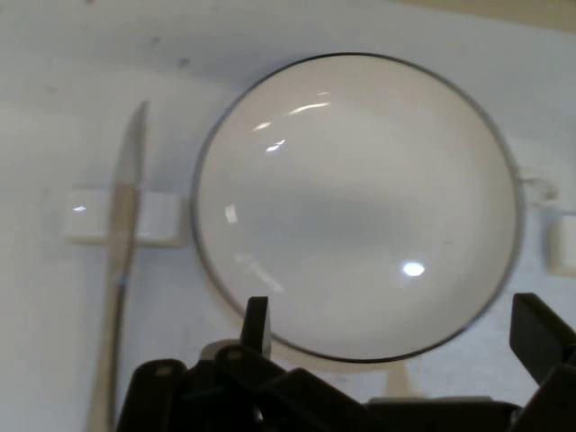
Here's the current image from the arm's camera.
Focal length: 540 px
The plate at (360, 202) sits 33.8 cm from the camera.
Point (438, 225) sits 32.9 cm from the camera.
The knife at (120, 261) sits 34.0 cm from the camera.
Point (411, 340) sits 29.8 cm from the camera.
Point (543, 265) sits 32.0 cm from the camera.
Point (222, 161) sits 32.6 cm from the camera.
